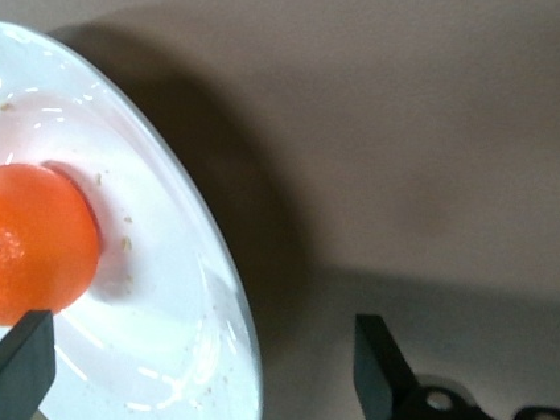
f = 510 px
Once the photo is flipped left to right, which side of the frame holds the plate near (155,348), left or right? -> Right
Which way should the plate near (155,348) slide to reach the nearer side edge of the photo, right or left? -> Left
